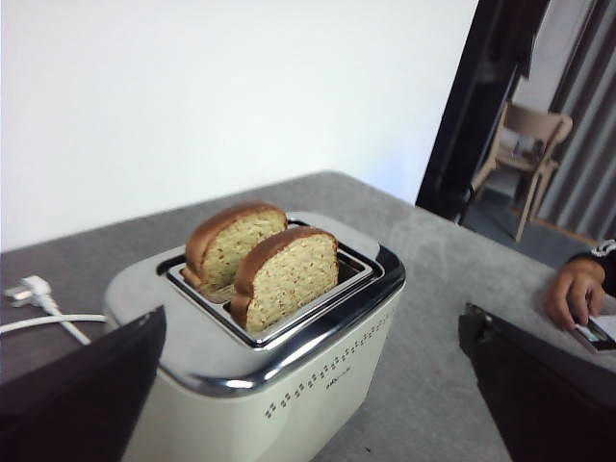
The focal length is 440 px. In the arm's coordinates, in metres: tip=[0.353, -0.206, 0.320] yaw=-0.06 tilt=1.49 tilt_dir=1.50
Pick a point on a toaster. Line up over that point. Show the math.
Toaster: at (238, 395)
Spot straight below the gripper: below the image
Offset right in the image ≈ -0.027 m
Offset up in the image ≈ 0.087 m
Image right, in the arm's axes = (cos(yaw), sin(yaw)) = (cos(-0.06), sin(-0.06)) = (0.998, -0.060)
Image up, in the arm's axes = (-sin(yaw), cos(yaw)) = (0.060, 0.998)
Move = offset right × image right + offset up × image up = -0.027 × (0.998, -0.060) + 0.087 × (0.060, 0.998) = (-0.022, 0.088) m
Target = tip + move = (0.353, -0.206) + (-0.022, 0.088) = (0.331, -0.118) m
Length of the move = √((-0.022)² + 0.088²) = 0.091 m
Lined up to begin with (within 0.02 m)? 0.091 ≥ 0.02, so no
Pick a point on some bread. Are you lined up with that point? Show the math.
Bread: at (290, 269)
Spot straight below the gripper: below the image
Offset right in the image ≈ -0.005 m
Offset up in the image ≈ 0.177 m
Image right, in the arm's axes = (cos(yaw), sin(yaw)) = (cos(-0.06), sin(-0.06)) = (0.998, -0.060)
Image up, in the arm's axes = (-sin(yaw), cos(yaw)) = (0.060, 0.998)
Move = offset right × image right + offset up × image up = -0.005 × (0.998, -0.060) + 0.177 × (0.060, 0.998) = (0.006, 0.177) m
Target = tip + move = (0.353, -0.206) + (0.006, 0.177) = (0.359, -0.029) m
Length of the move = √(0.006² + 0.177²) = 0.177 m
Lined up (within 0.02 m)? 0.177 ≥ 0.02, so no
